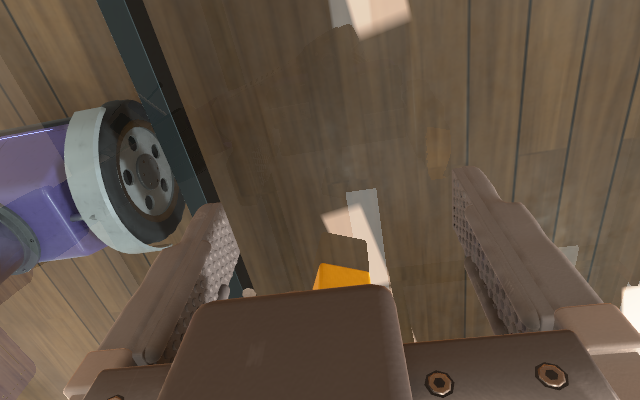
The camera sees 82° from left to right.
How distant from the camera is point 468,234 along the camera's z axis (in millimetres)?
130

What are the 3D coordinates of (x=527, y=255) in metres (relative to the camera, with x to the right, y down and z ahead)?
(0.054, 0.014, 0.096)

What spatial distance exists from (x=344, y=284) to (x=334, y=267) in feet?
0.041

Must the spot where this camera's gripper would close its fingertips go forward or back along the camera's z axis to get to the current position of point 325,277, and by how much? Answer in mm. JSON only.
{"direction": "forward", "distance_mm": 30}

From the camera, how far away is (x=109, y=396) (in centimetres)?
7.2

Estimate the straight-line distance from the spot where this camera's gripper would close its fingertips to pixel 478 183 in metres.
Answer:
0.057

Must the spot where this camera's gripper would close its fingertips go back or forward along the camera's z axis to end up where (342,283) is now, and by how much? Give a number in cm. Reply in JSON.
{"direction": "forward", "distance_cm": 2.9}

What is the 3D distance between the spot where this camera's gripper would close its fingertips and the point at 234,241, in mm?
48

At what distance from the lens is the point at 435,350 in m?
0.068

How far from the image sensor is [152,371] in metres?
0.075

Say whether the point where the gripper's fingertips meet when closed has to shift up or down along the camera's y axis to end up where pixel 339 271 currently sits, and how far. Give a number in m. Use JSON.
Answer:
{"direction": "down", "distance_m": 0.032}

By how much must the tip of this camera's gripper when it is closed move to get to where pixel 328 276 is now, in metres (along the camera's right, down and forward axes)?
(-0.003, 0.034, 0.031)

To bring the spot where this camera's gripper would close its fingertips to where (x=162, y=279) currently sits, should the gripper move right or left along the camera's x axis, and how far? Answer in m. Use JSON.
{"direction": "left", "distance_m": 0.057}

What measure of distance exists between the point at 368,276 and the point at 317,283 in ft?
0.092

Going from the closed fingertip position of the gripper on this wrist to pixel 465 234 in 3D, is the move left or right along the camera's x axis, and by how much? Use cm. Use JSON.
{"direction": "right", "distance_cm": 4.6}

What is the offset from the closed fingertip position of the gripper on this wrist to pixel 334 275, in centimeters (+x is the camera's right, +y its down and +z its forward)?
(0.0, 3.3, 3.3)

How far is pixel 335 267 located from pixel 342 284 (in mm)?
12

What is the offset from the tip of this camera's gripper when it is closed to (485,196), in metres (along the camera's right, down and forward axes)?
(0.048, -0.007, -0.035)

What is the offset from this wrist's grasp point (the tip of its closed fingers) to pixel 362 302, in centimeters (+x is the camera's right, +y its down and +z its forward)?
(-0.1, 0.9, -10.6)
